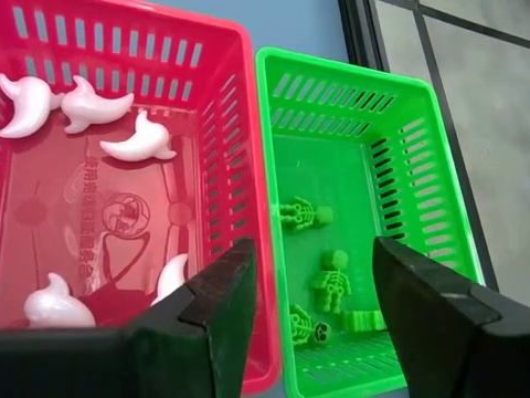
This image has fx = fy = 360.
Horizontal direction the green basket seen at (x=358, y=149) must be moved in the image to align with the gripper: left.
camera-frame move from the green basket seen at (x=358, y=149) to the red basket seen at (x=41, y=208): 0.158 m to the left, 0.037 m down and 0.081 m back
